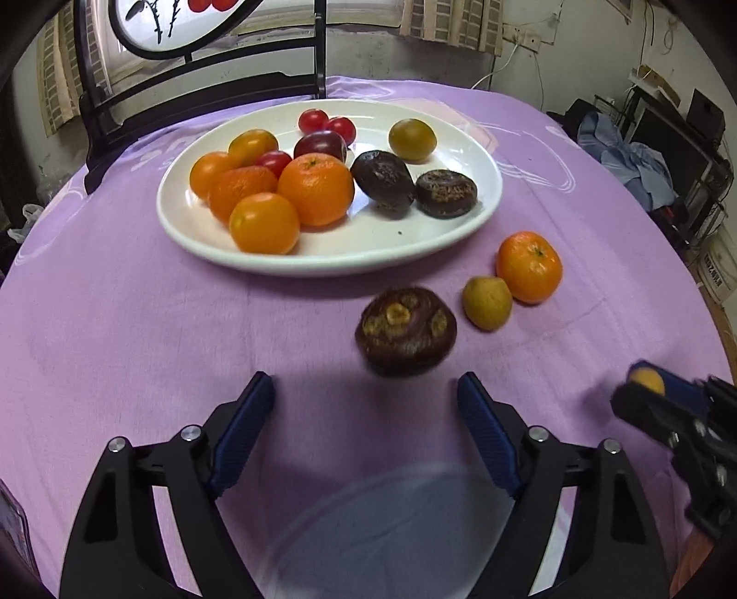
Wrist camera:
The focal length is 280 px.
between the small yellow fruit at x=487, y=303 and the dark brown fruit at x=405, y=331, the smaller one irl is the small yellow fruit.
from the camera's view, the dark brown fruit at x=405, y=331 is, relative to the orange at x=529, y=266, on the left.
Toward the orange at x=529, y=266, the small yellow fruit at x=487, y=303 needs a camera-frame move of 3cm to the right, 2cm up and 1cm forward.
